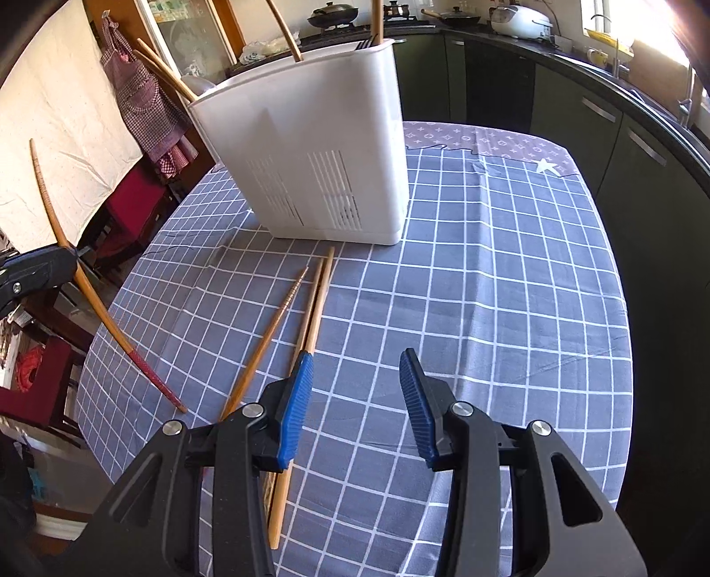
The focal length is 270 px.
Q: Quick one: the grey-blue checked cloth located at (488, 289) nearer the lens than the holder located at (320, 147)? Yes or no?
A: No
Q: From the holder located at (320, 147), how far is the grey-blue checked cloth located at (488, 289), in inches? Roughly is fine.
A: 6 in
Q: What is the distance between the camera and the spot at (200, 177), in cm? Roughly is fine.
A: 118 cm
